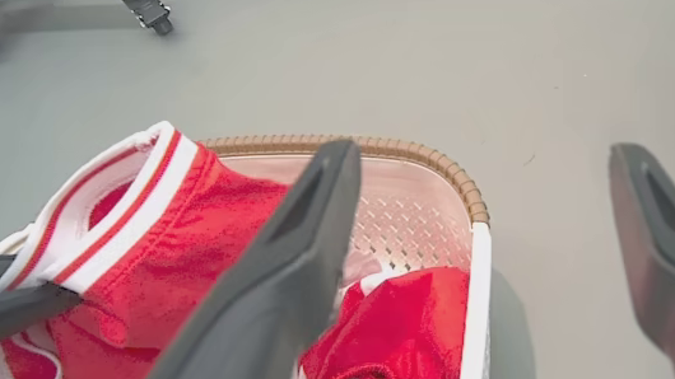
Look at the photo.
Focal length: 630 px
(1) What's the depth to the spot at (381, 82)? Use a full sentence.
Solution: Relative to the camera, the spot at (381, 82) sits at a depth of 62.5 cm.
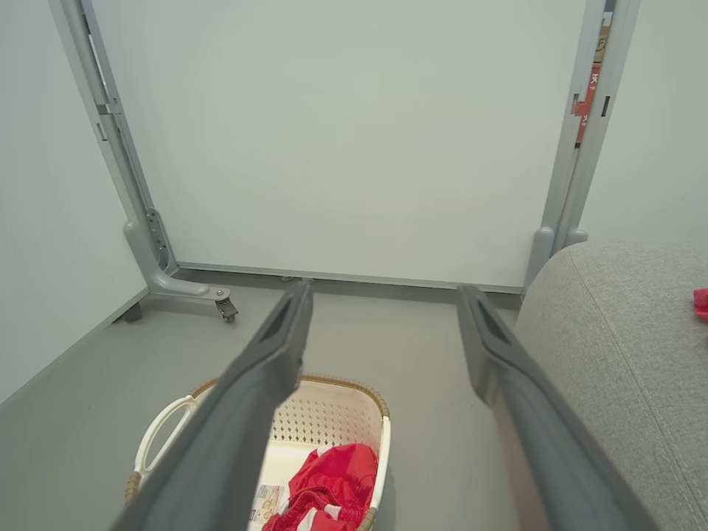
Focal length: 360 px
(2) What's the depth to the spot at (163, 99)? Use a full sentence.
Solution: Relative to the camera, the spot at (163, 99) sits at a depth of 81.0 cm.
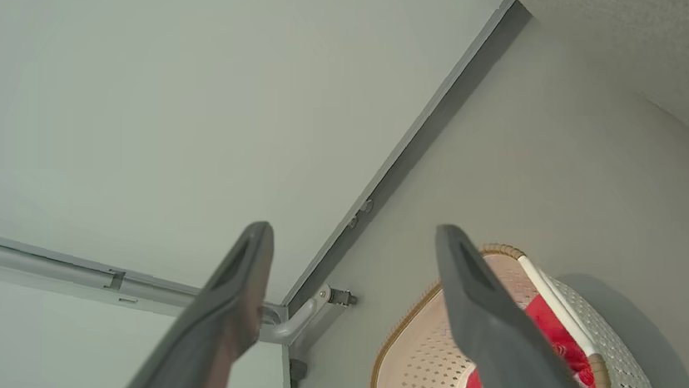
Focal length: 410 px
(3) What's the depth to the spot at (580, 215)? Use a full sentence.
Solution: Relative to the camera, the spot at (580, 215) sits at a depth of 54.1 cm.
